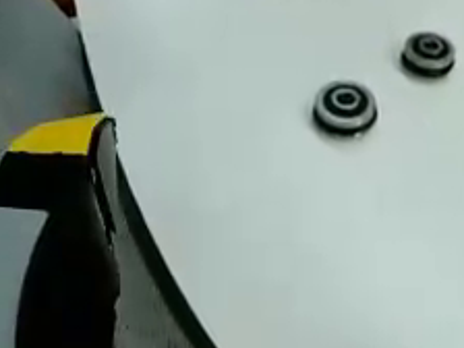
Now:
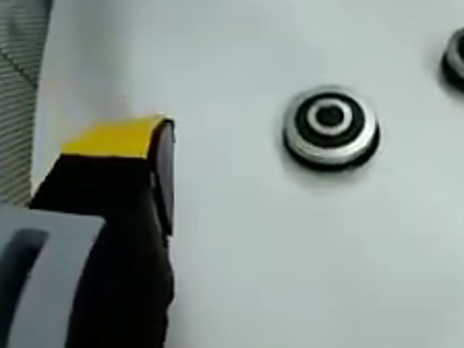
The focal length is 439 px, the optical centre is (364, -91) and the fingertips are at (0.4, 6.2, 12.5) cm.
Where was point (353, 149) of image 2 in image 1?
[364, 118]
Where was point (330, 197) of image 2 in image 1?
[353, 150]
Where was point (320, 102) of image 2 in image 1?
[338, 90]
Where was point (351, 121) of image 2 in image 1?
[359, 101]
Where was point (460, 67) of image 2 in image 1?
[415, 58]
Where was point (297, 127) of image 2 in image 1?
[325, 106]
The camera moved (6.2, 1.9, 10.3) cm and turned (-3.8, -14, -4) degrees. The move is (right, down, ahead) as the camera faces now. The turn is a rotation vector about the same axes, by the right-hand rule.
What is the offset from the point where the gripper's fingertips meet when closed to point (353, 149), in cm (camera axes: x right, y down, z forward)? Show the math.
Same point in image 1: (364, 118)
Lens distortion: large, but it mostly cancels out here
Corrected for the turn = (364, 118) rotated by (3.8, 14, 4) degrees = (458, 91)
Disparity in x = 458 − 353 = 105 px
Pixels from centre = 458 − 364 = 94 px
Depth = (focal length × move right − pixels from centre × move ahead) / disparity = (439 × 6.2 − 94 × 10.3) / 105 = (2721.8 − 968.2) / 105 = 1753.6 / 105 = 16.7 cm
Right of the camera ≈ -0.5 cm
Down from the camera ≈ 10.2 cm
From the fingertips = (right, down, depth) − fingertips = (-0.5, 10.2, 16.7) − (0.4, 6.2, 12.5) = (-0.9, 4.0, 4.2) cm
Between the fingers? no
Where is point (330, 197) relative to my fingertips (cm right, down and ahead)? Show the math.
Same point in image 1: (353, 150)
Lens distortion: large, but it mostly cancels out here
Corrected for the turn = (353, 150) rotated by (3.8, 14, 4) degrees = (445, 120)
Disparity in x = 445 − 330 = 115 px
Pixels from centre = 445 − 364 = 81 px
Depth = (focal length × move right − pixels from centre × move ahead) / disparity = (439 × 6.2 − 81 × 10.3) / 115 = (2721.8 − 834.3) / 115 = 1887.5 / 115 = 16.4 cm
Right of the camera ≈ -1.5 cm
Down from the camera ≈ 12.8 cm
From the fingertips = (right, down, depth) − fingertips = (-1.5, 12.8, 16.4) − (0.4, 6.2, 12.5) = (-1.9, 6.6, 3.9) cm
Between the fingers? no
